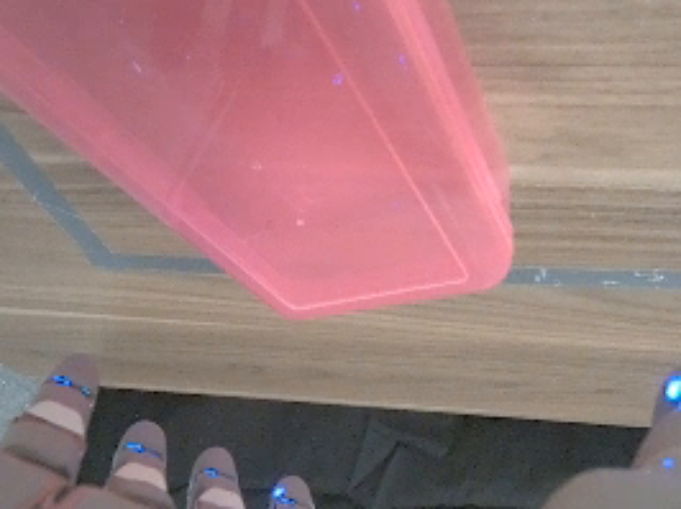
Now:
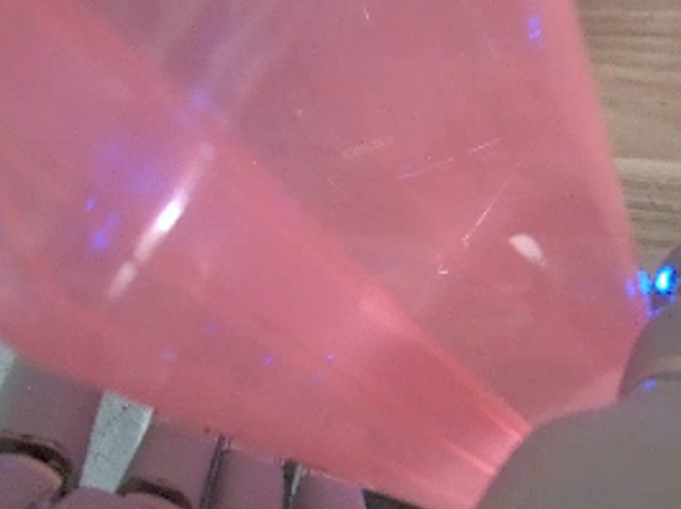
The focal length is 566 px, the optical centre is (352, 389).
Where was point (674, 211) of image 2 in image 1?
[516, 206]
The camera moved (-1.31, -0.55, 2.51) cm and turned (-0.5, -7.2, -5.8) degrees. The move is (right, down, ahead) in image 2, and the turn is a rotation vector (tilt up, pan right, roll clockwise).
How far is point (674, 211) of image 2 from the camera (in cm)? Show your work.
Match in image 1: (516, 206)
Lens distortion: small, but non-square pixels can throw off triangulation
Depth ≈ 23.8 cm
